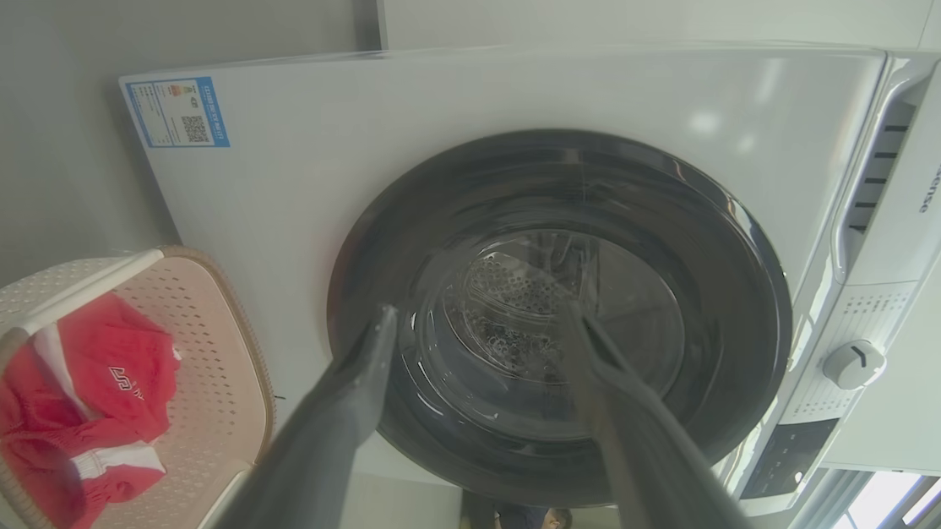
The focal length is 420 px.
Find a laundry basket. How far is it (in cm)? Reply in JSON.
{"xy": [165, 280], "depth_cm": 41.1}
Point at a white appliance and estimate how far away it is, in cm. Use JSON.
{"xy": [841, 138], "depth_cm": 33.0}
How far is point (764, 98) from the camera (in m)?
0.325
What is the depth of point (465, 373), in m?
0.531
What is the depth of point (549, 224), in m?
0.403
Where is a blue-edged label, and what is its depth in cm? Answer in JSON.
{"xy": [176, 108], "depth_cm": 42.3}
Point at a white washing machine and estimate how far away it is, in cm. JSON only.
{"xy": [706, 188], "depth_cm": 33.8}
